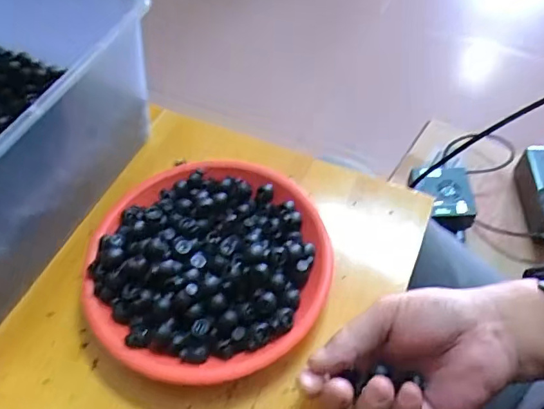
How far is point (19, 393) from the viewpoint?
34.7 cm

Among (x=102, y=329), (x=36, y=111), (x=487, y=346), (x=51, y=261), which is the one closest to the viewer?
(x=487, y=346)

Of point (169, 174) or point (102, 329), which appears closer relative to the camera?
point (102, 329)

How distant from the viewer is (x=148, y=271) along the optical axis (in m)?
0.361

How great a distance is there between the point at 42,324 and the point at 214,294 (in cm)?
14.4

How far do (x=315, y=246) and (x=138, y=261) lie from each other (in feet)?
0.462

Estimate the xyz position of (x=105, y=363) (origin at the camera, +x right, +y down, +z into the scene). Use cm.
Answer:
(-12.5, 12.0, 35.9)

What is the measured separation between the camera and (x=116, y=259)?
1.198 feet

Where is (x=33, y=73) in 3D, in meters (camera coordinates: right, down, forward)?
(-0.245, -0.134, 0.486)

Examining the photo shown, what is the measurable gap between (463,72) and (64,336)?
25.66 inches

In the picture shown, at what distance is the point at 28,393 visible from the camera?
348mm

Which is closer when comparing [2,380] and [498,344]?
[498,344]

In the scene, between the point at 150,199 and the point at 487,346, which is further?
the point at 150,199

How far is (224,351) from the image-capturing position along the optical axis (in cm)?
34.4

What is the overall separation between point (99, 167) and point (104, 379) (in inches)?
7.11

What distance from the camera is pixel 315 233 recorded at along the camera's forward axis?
0.398 metres

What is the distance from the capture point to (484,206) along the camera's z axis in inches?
25.54

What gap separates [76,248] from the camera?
416mm

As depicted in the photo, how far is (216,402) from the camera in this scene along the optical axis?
0.346 m

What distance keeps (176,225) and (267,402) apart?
0.154 meters

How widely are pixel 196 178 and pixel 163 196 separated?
0.033 meters

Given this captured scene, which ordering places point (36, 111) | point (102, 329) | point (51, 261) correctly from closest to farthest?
point (36, 111)
point (102, 329)
point (51, 261)

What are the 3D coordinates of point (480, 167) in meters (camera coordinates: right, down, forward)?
(0.285, -0.051, 0.643)
